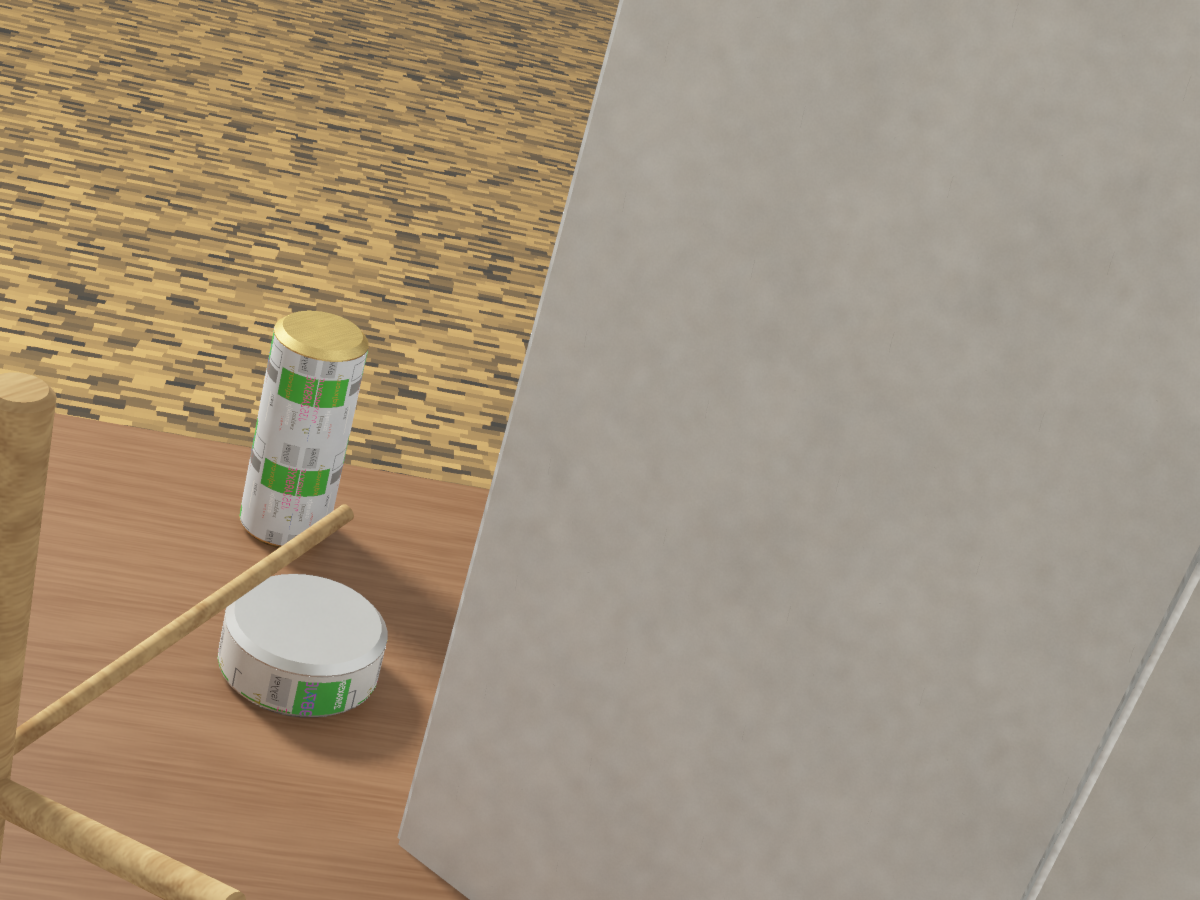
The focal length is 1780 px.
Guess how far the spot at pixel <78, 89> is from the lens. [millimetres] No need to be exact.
3728 mm
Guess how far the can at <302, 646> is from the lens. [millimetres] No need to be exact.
908 mm
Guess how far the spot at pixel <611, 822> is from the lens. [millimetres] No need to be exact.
767 mm
